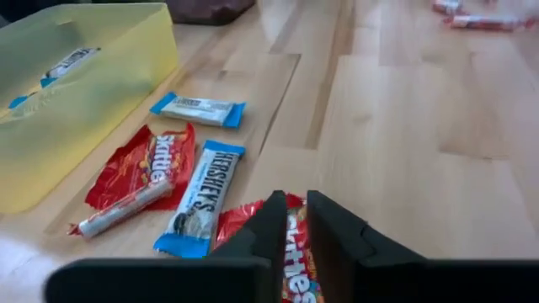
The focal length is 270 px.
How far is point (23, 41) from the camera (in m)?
0.330
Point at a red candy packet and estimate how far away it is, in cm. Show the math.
Position in the image: (154, 156)
Endpoints: (104, 167), (193, 167)
Apparent size = 193 - 104 = 89 px
Physical size ~ 6.9 cm
Distance from the camera = focal length * physical size / apparent size = 270 * 6.9 / 89 = 20.9 cm
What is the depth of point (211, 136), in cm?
23.8
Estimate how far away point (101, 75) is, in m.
0.237
